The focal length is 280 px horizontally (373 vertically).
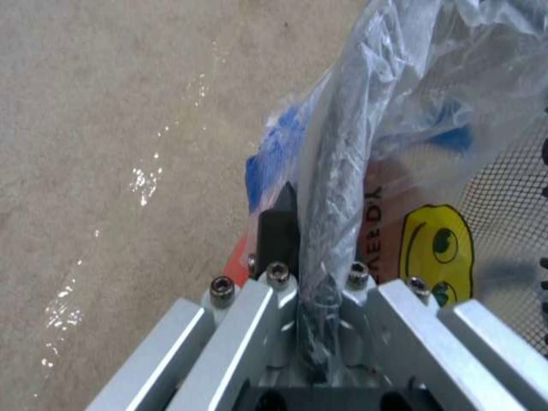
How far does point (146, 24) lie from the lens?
1.930ft

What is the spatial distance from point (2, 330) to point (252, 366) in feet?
1.249

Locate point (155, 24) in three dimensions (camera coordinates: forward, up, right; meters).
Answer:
(0.592, 0.289, -0.256)

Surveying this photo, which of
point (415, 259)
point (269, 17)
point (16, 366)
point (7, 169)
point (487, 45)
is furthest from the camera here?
point (269, 17)

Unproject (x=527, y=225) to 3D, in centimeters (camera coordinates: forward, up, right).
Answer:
(17.2, -1.0, 15.7)

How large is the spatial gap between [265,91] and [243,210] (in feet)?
0.745

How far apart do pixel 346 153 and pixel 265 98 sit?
48.8cm

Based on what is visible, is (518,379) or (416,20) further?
(416,20)

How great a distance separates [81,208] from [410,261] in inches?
16.23

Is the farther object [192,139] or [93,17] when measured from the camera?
[93,17]

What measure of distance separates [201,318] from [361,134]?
0.225 ft

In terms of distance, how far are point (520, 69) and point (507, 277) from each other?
0.107m

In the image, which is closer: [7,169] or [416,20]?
[416,20]

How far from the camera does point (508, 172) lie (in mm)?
168

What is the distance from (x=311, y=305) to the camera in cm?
9.5

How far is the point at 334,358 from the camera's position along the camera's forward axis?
0.317 feet

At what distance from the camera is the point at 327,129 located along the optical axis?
0.096 m

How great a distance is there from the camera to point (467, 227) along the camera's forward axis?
195 mm

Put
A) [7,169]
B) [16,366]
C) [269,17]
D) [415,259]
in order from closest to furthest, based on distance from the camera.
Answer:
[415,259], [16,366], [7,169], [269,17]

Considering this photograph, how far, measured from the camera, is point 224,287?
0.093 m

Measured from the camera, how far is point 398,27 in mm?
105

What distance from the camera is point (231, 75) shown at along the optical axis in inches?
22.42

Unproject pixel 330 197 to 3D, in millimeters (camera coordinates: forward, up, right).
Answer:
(94, 2, 19)
